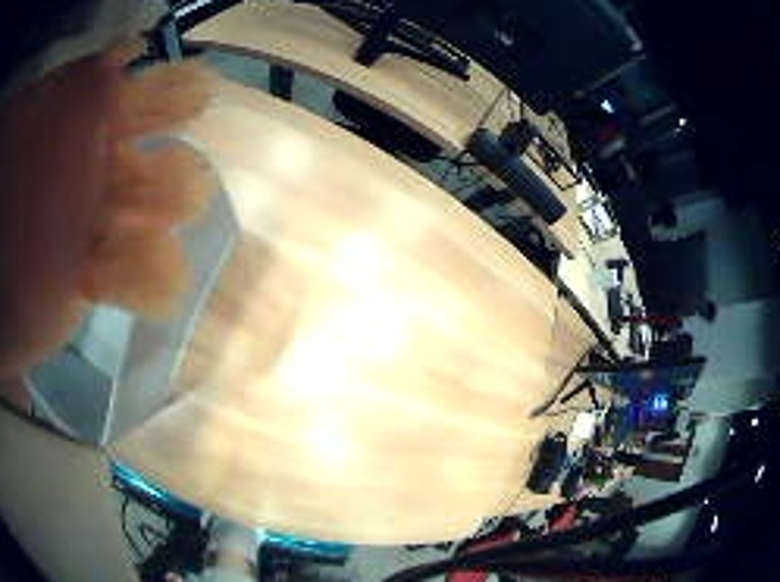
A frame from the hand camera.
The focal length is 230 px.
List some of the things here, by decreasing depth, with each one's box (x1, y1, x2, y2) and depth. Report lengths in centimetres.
- black office chair: [332, 91, 442, 163]; 71.3 cm
- wooden desk: [110, 84, 592, 544]; 37.5 cm

